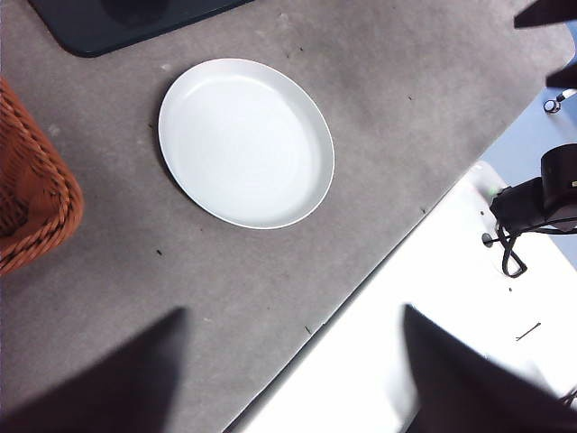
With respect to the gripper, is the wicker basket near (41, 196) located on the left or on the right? left
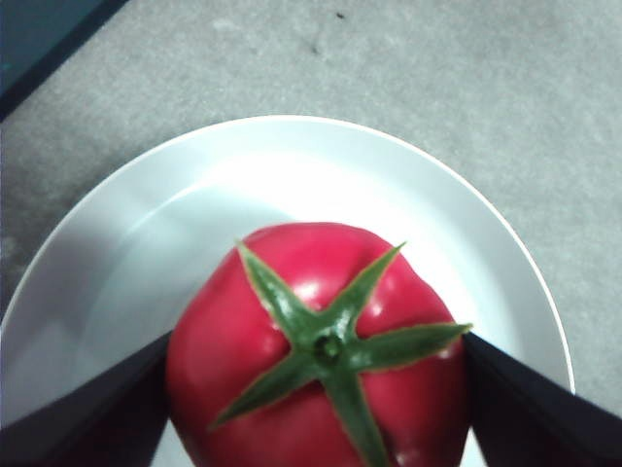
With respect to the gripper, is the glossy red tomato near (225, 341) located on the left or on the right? left
